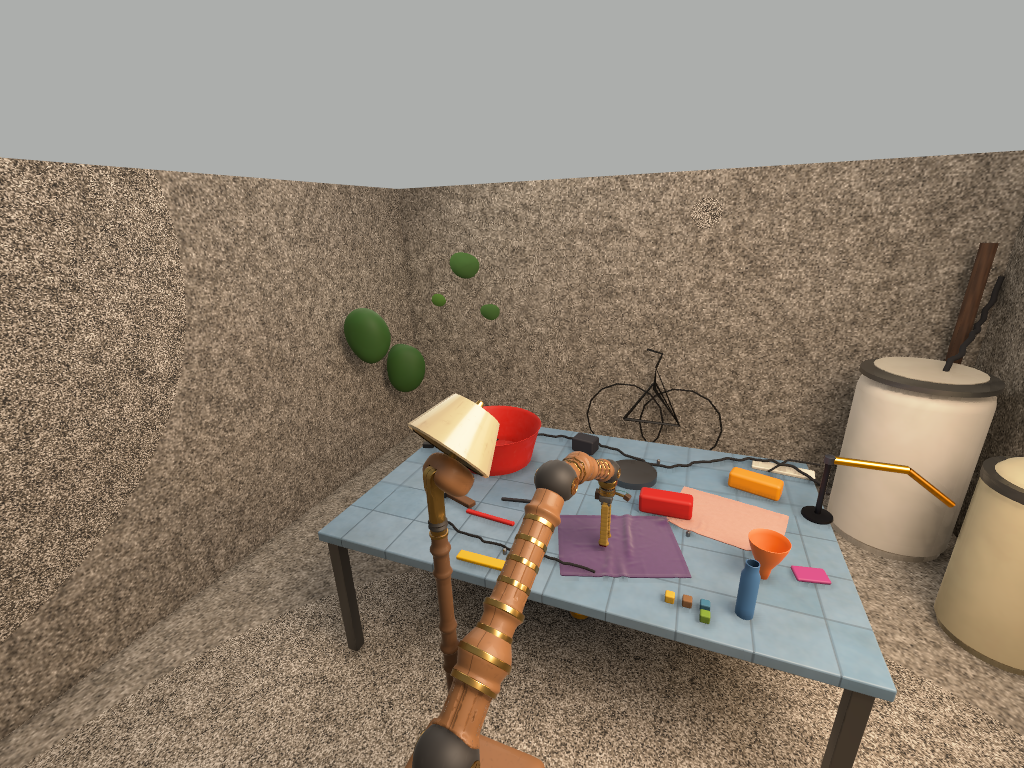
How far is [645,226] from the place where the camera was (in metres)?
3.504

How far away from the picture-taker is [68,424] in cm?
210.5

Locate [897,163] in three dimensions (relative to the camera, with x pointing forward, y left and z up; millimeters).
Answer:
(2858, -2394, 1369)

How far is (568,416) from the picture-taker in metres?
4.269

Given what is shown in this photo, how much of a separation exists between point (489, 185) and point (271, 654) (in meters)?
3.544

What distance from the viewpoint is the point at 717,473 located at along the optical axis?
2519 mm

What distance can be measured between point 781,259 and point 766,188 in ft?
1.628

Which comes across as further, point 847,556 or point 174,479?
point 847,556

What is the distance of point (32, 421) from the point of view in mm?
1988

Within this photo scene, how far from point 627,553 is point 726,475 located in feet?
2.987

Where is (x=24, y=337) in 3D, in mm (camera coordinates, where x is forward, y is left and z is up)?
(1938, 2052, 196)

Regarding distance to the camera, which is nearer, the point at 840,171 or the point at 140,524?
the point at 140,524

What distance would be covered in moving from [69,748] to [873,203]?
510.5 centimetres

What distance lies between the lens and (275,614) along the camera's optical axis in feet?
8.527

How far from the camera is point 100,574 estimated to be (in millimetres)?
2283

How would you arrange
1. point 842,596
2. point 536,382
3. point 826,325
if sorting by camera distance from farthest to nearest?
point 536,382 > point 826,325 > point 842,596

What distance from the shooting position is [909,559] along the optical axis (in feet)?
9.294

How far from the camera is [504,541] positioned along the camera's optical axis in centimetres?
203.8

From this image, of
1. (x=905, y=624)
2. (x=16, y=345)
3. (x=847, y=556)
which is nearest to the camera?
(x=16, y=345)

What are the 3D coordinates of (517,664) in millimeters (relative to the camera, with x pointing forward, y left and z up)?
(2264, -27, -1380)

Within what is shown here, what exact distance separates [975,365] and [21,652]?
5.470 m

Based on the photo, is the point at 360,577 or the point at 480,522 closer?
the point at 480,522

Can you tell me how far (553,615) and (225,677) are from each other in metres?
1.659
